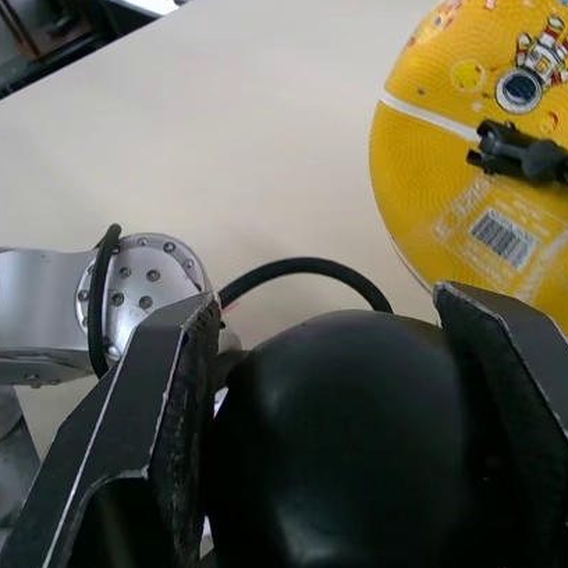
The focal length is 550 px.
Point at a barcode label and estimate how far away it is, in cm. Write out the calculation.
Position in the image: (494, 229)
Edge pixels: (480, 218), (529, 255)
Size in the image = sqrt((529 - 480)^2 + (255 - 218)^2) = 61 px
True size ≈ 2.3 cm
Distance from the camera = focal length * true size / size in the image = 550 * 2.3 / 61 = 20.7 cm
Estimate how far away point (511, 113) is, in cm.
19.1
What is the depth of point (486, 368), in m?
0.08
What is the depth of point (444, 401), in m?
0.07
